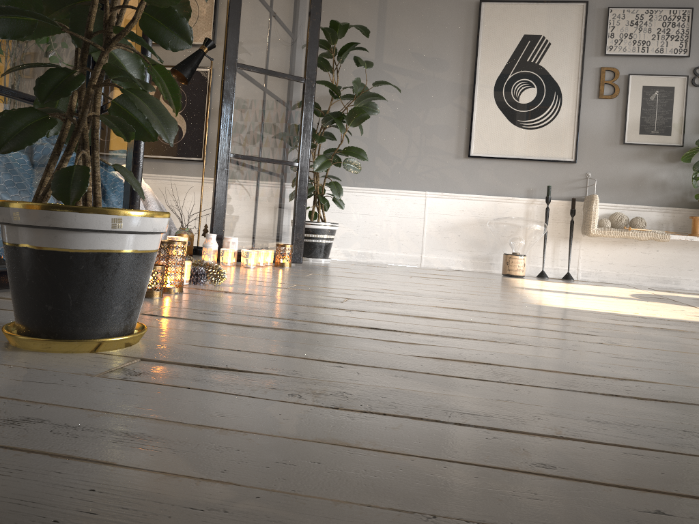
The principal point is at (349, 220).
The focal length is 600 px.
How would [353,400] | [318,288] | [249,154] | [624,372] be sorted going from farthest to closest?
[249,154] > [318,288] > [624,372] > [353,400]

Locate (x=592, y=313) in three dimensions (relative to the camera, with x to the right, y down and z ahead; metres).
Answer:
(1.02, 0.39, 2.54)

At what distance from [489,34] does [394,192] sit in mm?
1433

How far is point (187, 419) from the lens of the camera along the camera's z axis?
2.87 ft

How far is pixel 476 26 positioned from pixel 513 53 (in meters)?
0.37

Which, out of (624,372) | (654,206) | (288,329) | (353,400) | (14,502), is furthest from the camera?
(654,206)

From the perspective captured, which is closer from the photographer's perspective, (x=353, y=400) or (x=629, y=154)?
(x=353, y=400)

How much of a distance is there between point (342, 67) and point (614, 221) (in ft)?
7.95

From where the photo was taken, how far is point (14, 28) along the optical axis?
1.44 meters

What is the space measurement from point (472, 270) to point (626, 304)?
5.74 feet

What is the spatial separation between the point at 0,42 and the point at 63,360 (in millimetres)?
1229

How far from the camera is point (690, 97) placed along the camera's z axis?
447cm

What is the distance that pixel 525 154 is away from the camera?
4.65m

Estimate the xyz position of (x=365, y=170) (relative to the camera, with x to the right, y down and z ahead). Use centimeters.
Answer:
(13, -41, 490)

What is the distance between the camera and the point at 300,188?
3960 millimetres

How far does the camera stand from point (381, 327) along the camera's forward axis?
1780mm

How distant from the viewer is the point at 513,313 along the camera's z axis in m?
2.32

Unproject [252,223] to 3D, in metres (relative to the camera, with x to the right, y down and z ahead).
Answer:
(-0.61, 0.02, 3.80)

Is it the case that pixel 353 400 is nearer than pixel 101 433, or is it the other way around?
pixel 101 433

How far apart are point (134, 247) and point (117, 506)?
0.73 m

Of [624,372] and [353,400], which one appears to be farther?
[624,372]

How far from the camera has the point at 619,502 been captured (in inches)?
27.7

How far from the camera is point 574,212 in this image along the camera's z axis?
177 inches
